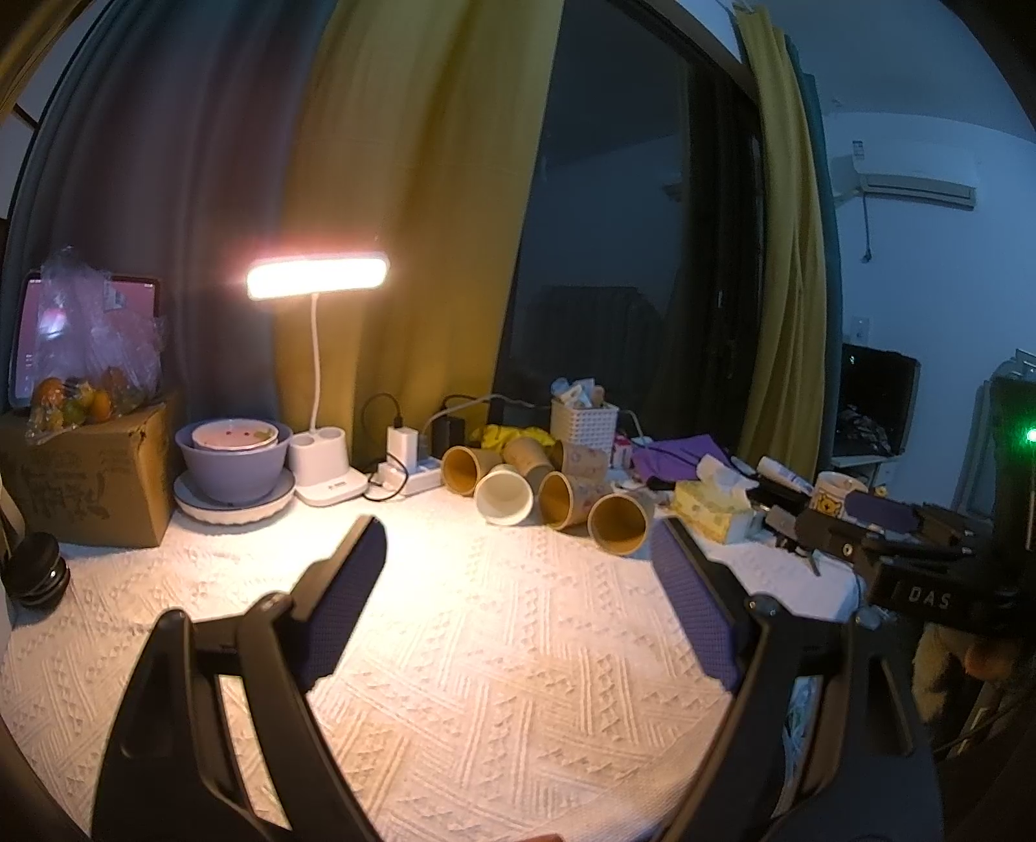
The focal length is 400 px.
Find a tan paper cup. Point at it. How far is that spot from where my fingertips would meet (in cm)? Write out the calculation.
Where the fingertips would meet: pixel (515, 522), depth: about 13.1 cm
Tan paper cup: pixel (465, 466), depth: about 58.3 cm
Ahead = object depth - fingertip depth = 58.3 - 13.1 = 45.2 cm
Right of the fingertips: about -7.4 cm
Down from the fingertips: about 3.4 cm
Distance = sqrt(ahead^2 + right^2 + down^2) = sqrt(45.2^2 + (-7.4)^2 + 3.4^2) = 45.9 cm
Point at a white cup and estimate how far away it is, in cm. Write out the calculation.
Pixel: (502, 492)
Edges: (484, 476), (522, 519)
Span in the image = sqrt((522 - 484)^2 + (519 - 476)^2) = 57 px
Physical span: about 7.5 cm
Depth = focal length * physical span / span in the image = 400 * 7.5 / 57 = 52.6 cm
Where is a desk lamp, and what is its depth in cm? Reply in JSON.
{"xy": [318, 457], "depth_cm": 49.5}
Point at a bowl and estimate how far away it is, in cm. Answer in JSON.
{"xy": [235, 478], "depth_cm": 36.9}
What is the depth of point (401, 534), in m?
0.44
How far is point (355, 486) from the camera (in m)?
0.51
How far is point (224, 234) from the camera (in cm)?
37.3
